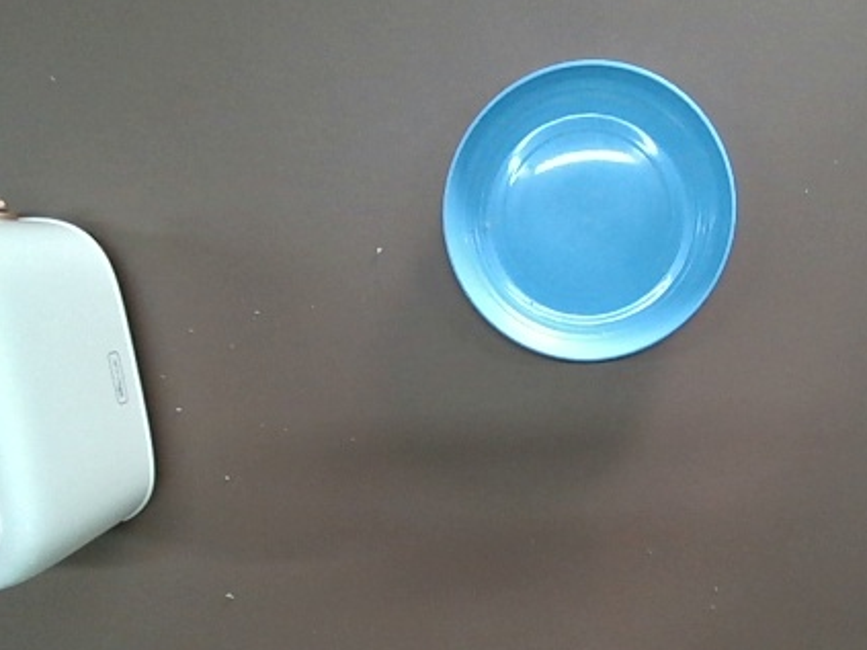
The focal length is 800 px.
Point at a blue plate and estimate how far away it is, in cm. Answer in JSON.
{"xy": [591, 210], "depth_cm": 55.6}
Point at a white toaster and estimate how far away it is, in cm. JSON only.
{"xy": [7, 298], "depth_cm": 46.2}
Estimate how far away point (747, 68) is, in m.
0.535
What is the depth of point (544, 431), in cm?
60.2
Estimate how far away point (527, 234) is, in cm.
56.2
